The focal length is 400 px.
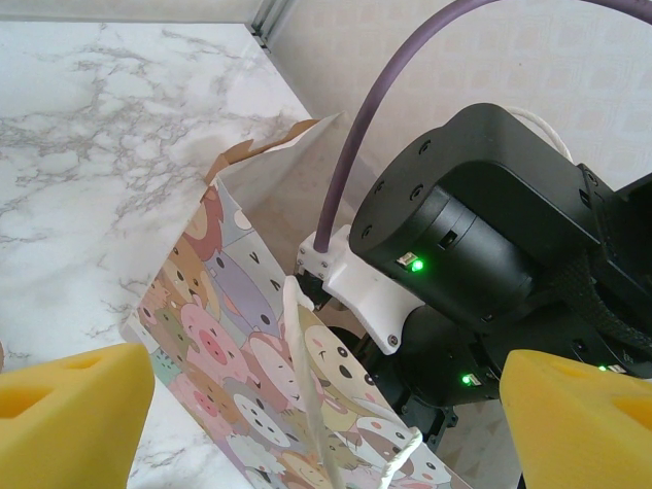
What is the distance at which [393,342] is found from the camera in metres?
0.220

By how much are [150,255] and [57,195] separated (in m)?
0.106

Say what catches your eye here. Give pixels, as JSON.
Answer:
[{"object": "white cord handle", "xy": [305, 387]}]

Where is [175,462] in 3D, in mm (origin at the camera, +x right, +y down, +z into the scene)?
(-132, 191, 350)

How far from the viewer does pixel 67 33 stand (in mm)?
484

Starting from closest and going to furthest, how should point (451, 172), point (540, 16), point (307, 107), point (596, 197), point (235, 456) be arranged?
point (451, 172) < point (596, 197) < point (235, 456) < point (540, 16) < point (307, 107)

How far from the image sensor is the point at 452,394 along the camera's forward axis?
20.1 cm

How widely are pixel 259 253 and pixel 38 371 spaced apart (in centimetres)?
11.7

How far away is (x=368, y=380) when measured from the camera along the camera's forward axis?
7.23 inches

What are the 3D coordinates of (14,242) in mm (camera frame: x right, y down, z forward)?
(-278, -2, 356)

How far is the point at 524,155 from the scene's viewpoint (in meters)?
0.125

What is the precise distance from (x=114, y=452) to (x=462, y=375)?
0.507ft

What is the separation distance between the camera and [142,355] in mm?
91

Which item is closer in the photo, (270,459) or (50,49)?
(270,459)

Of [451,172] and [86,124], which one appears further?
[86,124]

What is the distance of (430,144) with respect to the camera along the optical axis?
14.5 centimetres

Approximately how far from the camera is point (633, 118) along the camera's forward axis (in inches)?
19.11

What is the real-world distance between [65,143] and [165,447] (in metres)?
0.324
